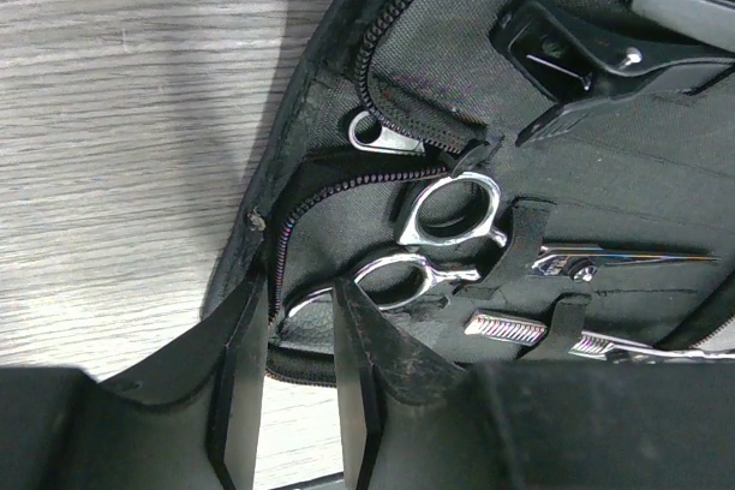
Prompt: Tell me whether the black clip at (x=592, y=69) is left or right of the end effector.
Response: right

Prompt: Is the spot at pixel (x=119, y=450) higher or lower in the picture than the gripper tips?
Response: lower

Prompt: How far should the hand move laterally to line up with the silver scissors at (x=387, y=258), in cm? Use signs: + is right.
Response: 2.6

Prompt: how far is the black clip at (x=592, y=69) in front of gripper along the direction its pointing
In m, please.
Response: 0.022

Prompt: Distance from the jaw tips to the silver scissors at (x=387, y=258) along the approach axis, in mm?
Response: 5

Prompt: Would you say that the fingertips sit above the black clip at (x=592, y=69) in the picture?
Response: no

